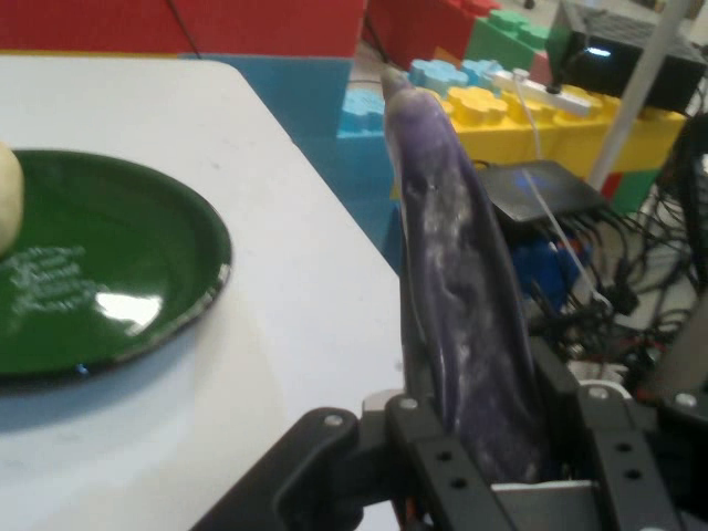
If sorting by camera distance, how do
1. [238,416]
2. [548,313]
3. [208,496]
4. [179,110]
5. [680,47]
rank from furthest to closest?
1. [680,47]
2. [548,313]
3. [179,110]
4. [238,416]
5. [208,496]

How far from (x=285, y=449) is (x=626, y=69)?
1687mm

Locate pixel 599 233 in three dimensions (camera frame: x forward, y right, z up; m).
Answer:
(1.045, 0.378, 0.048)

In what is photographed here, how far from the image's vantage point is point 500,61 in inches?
81.61

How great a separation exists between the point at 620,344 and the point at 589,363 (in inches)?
2.33

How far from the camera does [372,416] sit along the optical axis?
0.491 ft

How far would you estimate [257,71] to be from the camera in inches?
41.67

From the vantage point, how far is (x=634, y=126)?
5.396 ft

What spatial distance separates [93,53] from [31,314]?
65.7 centimetres

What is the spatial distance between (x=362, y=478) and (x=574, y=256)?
0.915 m

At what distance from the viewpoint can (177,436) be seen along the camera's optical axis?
34.2cm

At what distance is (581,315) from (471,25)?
1.725 m

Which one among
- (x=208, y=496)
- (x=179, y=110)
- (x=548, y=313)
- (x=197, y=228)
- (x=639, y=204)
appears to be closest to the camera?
(x=208, y=496)

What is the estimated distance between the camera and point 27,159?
1.526 feet

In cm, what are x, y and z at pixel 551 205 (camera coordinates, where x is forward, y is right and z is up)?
(101.1, 29.5, 9.0)

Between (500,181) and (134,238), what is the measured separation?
701 millimetres

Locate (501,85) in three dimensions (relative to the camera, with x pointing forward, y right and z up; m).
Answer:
(1.518, 0.330, 0.405)

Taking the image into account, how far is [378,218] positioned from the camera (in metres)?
1.394

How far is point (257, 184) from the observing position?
56.0 centimetres

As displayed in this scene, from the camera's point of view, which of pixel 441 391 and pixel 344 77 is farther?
pixel 344 77

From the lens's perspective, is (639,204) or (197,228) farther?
(639,204)

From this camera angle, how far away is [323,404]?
379mm

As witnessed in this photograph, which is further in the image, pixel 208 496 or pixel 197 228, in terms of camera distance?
pixel 197 228
